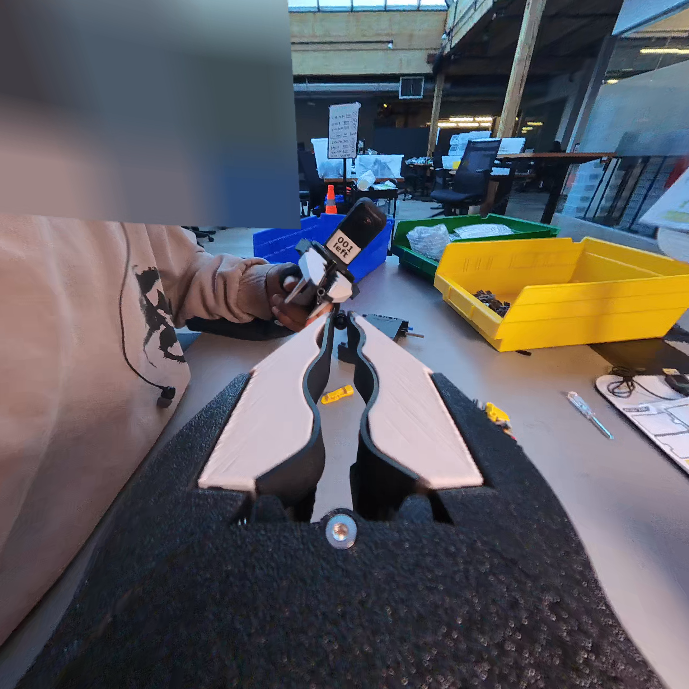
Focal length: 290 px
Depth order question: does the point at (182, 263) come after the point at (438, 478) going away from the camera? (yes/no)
Yes.
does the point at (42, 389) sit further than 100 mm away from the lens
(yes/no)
Yes.
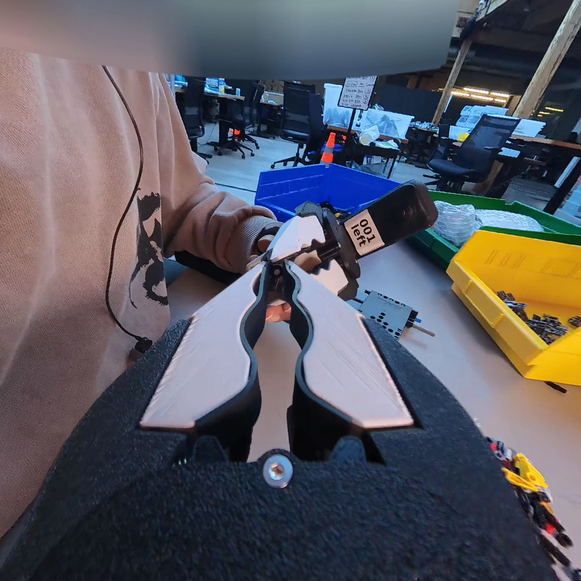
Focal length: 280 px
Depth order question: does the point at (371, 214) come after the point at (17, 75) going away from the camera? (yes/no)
Yes.
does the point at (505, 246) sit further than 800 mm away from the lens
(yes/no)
No.
